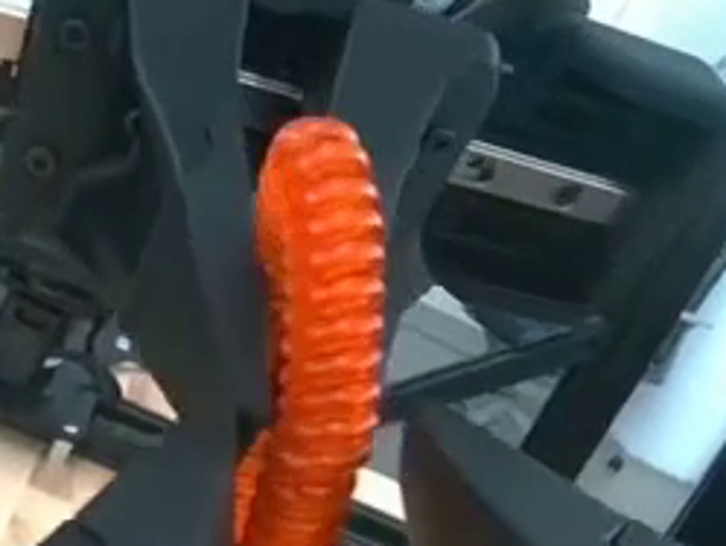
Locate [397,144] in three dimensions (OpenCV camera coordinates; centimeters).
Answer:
(0.5, -2.1, 15.4)

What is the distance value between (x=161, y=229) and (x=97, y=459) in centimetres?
54.2

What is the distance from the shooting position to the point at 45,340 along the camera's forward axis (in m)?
0.611

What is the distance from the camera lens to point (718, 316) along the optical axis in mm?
4137

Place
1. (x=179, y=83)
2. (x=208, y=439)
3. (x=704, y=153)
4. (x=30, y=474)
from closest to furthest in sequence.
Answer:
(x=208, y=439) → (x=179, y=83) → (x=704, y=153) → (x=30, y=474)

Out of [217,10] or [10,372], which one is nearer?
[217,10]

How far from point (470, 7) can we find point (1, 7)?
91 millimetres

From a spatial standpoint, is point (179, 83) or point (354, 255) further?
point (179, 83)

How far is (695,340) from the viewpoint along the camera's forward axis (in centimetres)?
420.0

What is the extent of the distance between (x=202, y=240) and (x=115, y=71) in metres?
0.040

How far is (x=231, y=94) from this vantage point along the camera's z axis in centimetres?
14.0

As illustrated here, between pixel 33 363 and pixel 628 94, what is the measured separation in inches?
20.26

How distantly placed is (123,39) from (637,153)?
10.9 cm

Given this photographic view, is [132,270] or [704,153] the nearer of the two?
[132,270]

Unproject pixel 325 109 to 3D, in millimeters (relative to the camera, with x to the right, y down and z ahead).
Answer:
(-7, -26, 154)

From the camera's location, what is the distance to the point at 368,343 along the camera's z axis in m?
0.109

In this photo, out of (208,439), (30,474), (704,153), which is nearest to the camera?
(208,439)

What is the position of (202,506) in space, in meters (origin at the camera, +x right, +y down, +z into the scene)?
(-0.013, 0.019, 0.077)

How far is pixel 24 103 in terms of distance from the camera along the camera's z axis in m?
0.145

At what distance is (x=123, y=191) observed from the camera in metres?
0.154

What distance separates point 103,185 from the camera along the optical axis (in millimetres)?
155

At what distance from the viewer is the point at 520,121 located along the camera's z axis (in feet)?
0.648
